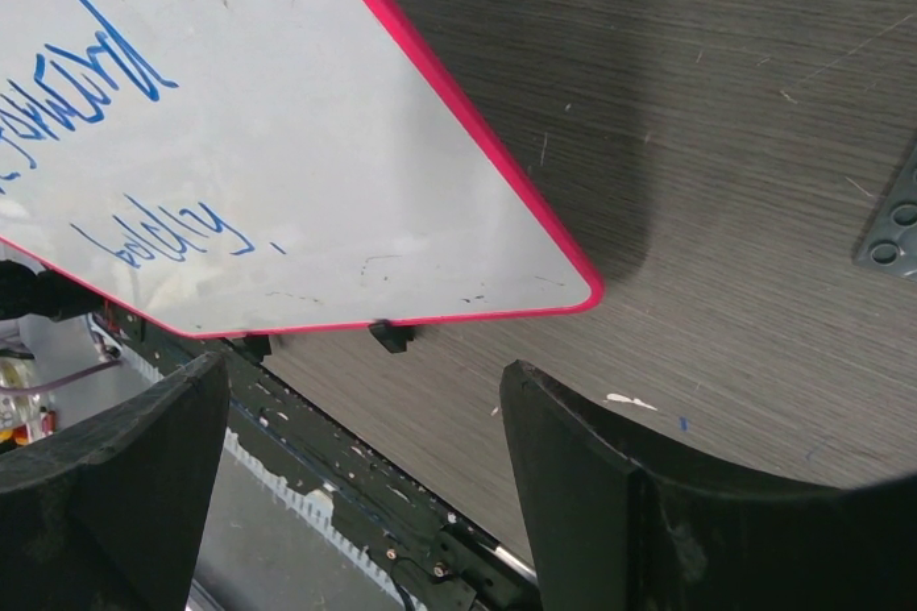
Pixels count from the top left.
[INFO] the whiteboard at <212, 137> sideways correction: 0.07 m left
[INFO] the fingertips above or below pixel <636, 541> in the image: above
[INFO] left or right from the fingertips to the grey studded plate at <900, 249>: right
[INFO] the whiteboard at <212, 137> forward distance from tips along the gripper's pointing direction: 0.13 m
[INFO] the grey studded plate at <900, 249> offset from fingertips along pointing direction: 0.08 m
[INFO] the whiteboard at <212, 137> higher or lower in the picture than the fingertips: higher
